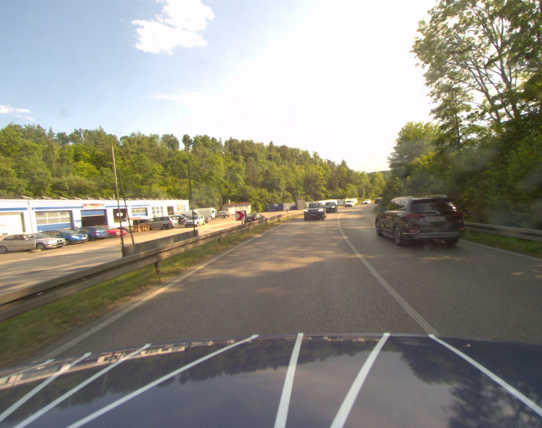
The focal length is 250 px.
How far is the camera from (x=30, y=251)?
23.0 m

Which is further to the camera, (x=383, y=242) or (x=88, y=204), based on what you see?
(x=88, y=204)

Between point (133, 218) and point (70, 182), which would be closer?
point (133, 218)

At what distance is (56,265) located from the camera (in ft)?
48.5

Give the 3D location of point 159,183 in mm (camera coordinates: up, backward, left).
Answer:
(9314, -82305, 33059)

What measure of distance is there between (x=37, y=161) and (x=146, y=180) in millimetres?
23829

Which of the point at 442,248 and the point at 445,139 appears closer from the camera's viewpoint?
the point at 442,248

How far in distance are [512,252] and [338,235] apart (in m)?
6.92

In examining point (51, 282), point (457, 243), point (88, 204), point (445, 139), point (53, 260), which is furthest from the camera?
point (88, 204)

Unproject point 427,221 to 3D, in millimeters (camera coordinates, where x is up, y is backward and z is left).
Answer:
(-195, -6045, -4026)

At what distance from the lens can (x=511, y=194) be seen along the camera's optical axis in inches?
328

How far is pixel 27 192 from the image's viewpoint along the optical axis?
61.5 meters

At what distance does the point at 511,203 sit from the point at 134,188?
84696 millimetres

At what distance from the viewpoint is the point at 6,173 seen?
60.2 metres

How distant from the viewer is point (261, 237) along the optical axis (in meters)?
13.5

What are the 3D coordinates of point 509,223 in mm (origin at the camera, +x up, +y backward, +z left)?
(-356, -8267, -8742)

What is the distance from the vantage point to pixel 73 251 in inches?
820

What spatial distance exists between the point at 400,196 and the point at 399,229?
78.4ft

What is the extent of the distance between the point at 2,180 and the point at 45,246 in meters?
49.3

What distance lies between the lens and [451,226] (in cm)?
562

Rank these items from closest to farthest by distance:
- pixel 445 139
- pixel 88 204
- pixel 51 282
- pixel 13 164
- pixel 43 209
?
pixel 51 282, pixel 445 139, pixel 43 209, pixel 88 204, pixel 13 164

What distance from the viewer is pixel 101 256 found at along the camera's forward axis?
16.5 meters

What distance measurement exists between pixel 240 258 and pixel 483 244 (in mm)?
6627
